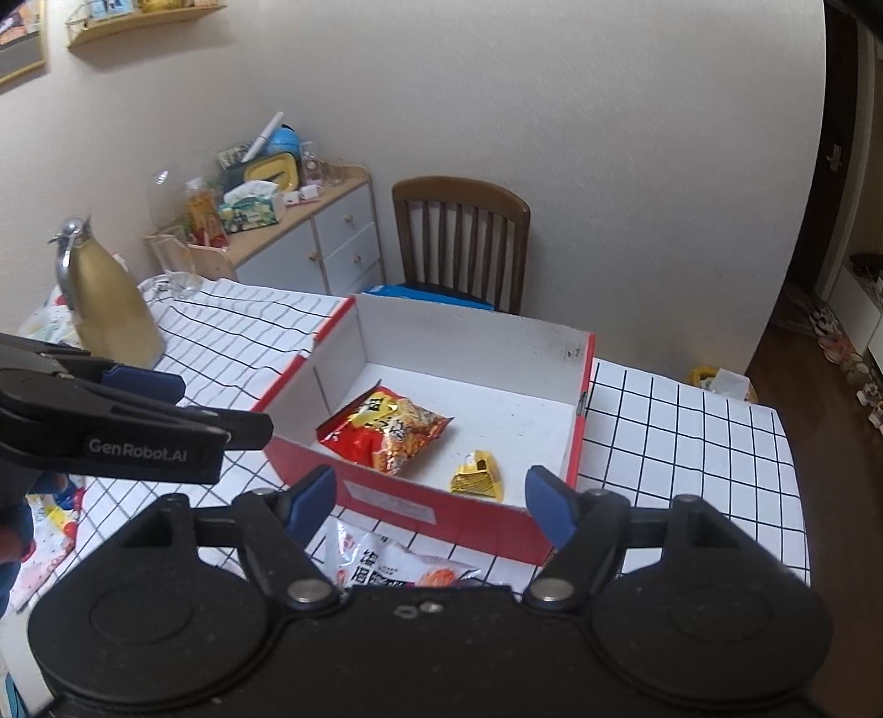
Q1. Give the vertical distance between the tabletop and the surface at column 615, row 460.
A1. It's 0.0 cm up.

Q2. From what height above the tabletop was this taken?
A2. The camera is at 35.5 cm.

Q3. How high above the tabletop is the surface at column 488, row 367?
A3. It's 3.3 cm up.

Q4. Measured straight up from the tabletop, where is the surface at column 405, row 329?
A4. It's 6.6 cm up.

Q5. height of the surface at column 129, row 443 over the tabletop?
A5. Its height is 27.7 cm.

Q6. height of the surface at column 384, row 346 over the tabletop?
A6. It's 3.4 cm up.

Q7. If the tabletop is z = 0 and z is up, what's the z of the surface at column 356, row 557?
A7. Its height is 3.8 cm.

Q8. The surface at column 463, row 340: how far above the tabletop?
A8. It's 6.6 cm up.

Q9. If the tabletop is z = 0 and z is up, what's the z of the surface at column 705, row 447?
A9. It's 0.0 cm up.

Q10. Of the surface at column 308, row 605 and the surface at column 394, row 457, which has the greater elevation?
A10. It's the surface at column 308, row 605.

